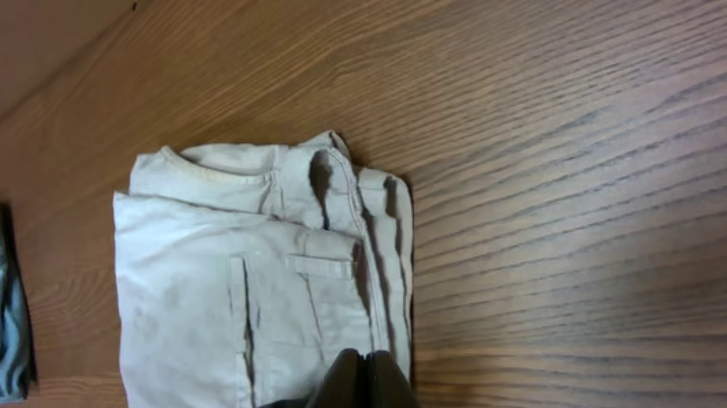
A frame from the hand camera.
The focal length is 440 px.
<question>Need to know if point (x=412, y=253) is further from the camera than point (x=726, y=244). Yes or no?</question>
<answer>Yes</answer>
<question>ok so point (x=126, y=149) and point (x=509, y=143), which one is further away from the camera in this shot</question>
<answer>It's point (x=126, y=149).</answer>
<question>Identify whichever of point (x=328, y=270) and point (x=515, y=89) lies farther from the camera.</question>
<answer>Probably point (x=328, y=270).</answer>
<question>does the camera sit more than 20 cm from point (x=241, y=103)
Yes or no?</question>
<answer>Yes</answer>
